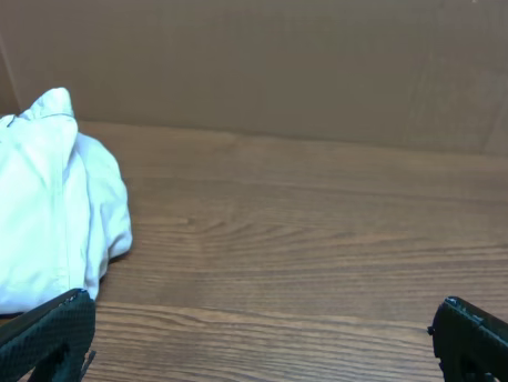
Input: How far should the hand move laterally to line up with the garment @ <20, 220>? I need it in millimeters. Roughly is fine.
Output: 190mm left
Input: How far should the end effector advance along its axis to be level with the garment @ <20, 220>? I need it in millimeters. Roughly is fine.
Output: 164mm
